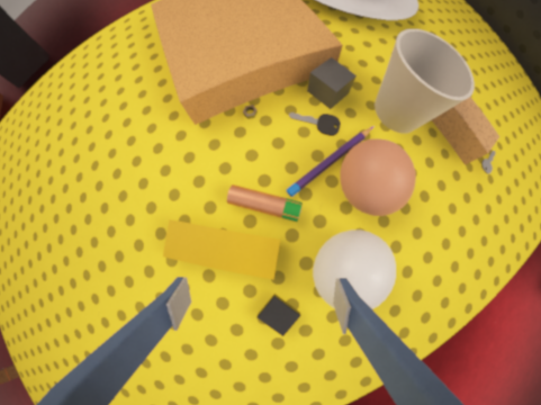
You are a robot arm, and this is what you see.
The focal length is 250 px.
> what sideways move puts the gripper in line with the cube at [331, 82]?
right by 5.9 centimeters
> Find the offset of the pencil at [326, 163] from the fingertip point, expressed in the gripper frame.
right by 5.3 centimeters / up by 5.2 centimeters / forward by 12.9 centimeters
> does the gripper need to shift left to line up with the nut at [250, 115]
yes
> does the gripper need to shift right to line up with the ball at [378, 177]
yes
> Please say if the ball at [355, 264] is on the left or right of the tool.
right
> Distance of the nut at [250, 115] from the lens?
23.6 centimeters
